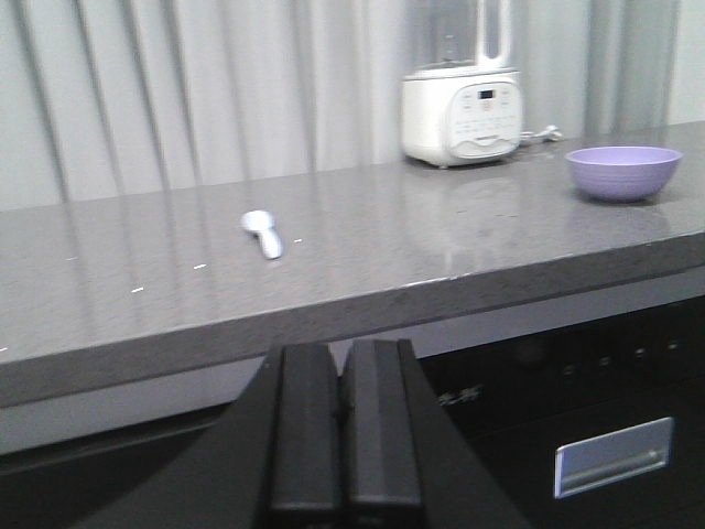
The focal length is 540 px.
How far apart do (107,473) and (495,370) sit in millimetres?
396

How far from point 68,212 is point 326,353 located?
0.958 metres

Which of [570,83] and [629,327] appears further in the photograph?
[570,83]

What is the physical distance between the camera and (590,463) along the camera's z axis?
673mm

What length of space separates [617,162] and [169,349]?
655mm

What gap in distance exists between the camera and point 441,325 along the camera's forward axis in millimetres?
551

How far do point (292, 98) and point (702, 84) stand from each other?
98.8cm

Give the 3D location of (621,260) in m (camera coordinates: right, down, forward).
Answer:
(0.297, 0.019, 0.579)

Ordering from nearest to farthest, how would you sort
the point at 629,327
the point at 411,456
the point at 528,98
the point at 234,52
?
the point at 411,456 → the point at 629,327 → the point at 234,52 → the point at 528,98

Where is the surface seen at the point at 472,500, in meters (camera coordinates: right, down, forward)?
(0.017, 0.034, 0.072)

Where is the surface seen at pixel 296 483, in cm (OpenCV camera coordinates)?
(-0.6, 3.5, 7.9)

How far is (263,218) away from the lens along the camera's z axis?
731 mm

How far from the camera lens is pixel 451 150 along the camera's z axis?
988mm

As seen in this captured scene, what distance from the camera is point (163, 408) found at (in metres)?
0.496

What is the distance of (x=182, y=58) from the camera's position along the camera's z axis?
1.010 meters

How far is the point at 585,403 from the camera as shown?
2.118 feet

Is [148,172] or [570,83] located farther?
[570,83]

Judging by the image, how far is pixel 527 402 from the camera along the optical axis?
62.3cm

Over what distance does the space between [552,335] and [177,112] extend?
0.771m

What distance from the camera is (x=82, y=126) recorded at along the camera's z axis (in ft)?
3.268

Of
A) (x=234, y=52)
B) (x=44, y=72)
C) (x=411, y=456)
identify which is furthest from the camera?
(x=234, y=52)

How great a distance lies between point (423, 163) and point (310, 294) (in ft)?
2.116

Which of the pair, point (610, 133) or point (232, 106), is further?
point (610, 133)
